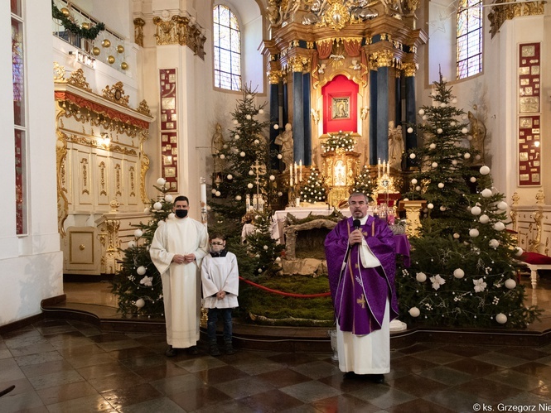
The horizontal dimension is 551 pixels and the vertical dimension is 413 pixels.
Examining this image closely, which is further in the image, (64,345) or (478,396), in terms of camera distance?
(64,345)

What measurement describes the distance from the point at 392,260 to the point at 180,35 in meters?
12.1

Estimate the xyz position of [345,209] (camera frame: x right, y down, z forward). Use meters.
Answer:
(1.93, 0.09, 13.12)

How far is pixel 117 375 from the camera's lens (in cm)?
478

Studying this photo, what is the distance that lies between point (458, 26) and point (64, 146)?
13494 millimetres

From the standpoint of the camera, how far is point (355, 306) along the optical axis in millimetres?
4507

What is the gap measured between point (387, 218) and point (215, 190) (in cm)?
1042

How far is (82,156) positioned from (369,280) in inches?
360

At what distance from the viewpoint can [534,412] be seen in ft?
12.3

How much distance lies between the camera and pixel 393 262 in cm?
469

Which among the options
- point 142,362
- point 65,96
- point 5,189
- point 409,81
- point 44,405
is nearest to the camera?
point 44,405

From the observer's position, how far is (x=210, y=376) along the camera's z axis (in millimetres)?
4704

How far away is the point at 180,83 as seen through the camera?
47.9 feet

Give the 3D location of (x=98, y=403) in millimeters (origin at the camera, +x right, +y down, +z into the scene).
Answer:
(-1518, 1688, 4056)

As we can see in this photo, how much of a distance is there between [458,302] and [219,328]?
309 centimetres

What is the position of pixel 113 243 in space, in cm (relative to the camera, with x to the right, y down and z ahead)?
(-353, 81, 1029)

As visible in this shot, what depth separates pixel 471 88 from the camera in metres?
15.5

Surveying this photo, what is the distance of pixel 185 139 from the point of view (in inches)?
580

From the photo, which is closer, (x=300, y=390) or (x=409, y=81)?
(x=300, y=390)

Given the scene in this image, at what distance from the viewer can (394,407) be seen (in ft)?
12.8

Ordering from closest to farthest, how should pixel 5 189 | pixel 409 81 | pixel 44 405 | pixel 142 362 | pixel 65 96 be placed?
1. pixel 44 405
2. pixel 142 362
3. pixel 5 189
4. pixel 65 96
5. pixel 409 81

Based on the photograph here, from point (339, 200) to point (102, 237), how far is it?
7.61 meters

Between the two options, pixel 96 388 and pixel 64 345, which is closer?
pixel 96 388
